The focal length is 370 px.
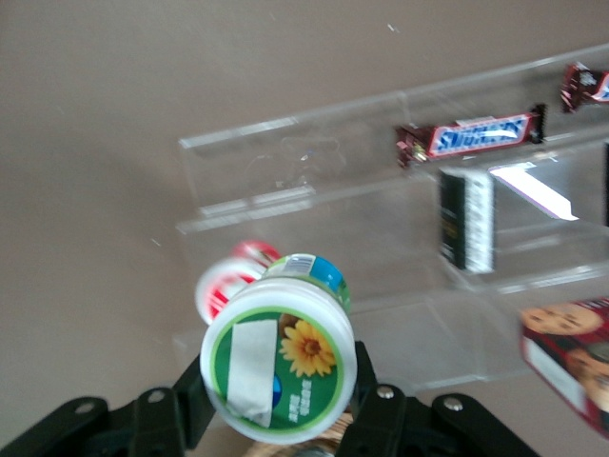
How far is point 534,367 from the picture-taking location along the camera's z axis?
0.844 feet

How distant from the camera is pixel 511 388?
1.468ft

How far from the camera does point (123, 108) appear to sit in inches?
15.51

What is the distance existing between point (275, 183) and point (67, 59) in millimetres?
256

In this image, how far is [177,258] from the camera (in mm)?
424

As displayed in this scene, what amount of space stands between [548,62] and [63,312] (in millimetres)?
614

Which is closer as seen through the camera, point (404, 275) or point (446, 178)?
point (446, 178)

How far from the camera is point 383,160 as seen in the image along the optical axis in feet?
1.302

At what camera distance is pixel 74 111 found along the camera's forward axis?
0.396 metres

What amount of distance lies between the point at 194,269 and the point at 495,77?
0.389 m

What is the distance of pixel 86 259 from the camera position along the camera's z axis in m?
0.427

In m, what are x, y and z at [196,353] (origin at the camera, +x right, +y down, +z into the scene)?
(-0.135, 0.150, 0.439)

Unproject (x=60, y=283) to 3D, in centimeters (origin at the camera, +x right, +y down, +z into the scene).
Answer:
(-29.6, 6.5, 43.3)

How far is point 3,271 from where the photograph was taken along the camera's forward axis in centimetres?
43.2

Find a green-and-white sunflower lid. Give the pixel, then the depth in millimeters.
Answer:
(278,360), 123 millimeters

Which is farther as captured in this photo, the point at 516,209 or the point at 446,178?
the point at 516,209

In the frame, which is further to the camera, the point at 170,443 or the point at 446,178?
the point at 446,178

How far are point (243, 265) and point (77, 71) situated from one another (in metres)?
0.310
